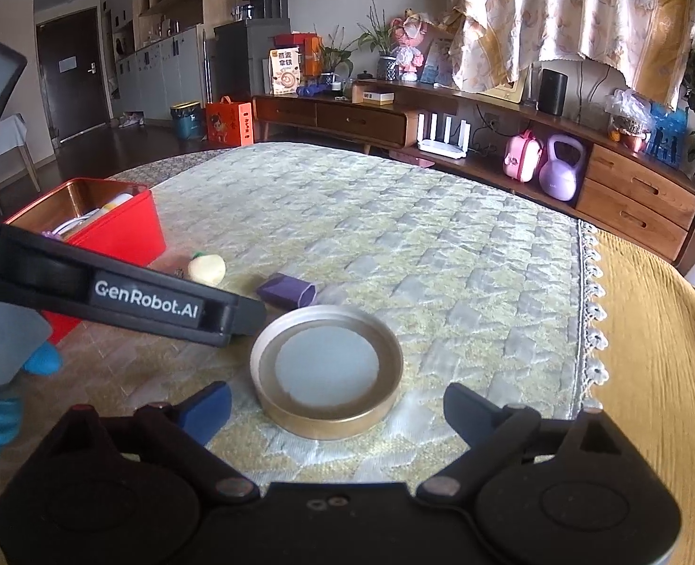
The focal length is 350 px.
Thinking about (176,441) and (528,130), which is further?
(528,130)

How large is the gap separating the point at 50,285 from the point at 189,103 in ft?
10.004

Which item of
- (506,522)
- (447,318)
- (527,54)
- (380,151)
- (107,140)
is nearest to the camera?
(506,522)

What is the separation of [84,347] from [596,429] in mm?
285

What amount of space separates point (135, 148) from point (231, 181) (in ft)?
9.464

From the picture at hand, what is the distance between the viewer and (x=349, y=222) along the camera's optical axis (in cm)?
33.2

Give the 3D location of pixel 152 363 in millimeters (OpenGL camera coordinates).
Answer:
(-123, -49, -192)

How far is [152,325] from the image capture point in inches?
3.80

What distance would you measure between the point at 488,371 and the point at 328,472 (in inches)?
4.36

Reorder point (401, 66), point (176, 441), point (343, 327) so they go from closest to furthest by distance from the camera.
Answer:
point (176, 441) < point (343, 327) < point (401, 66)

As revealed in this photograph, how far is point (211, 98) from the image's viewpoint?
240.2 cm

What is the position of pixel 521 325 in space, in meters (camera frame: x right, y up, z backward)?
(0.122, -0.029, -0.224)

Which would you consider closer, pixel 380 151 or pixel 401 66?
pixel 401 66

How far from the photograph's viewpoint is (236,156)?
471mm

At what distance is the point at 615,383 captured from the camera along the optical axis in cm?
18.1

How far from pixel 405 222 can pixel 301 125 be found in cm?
188.0

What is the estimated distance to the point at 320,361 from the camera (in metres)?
0.142

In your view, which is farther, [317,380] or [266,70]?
[266,70]

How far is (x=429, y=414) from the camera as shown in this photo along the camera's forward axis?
0.565 feet

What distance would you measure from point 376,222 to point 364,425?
0.727ft

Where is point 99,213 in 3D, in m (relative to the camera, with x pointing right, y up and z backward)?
(-0.215, 0.064, -0.248)

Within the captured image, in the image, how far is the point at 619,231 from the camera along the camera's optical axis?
107.9 cm

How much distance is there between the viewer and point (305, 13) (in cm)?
186.5
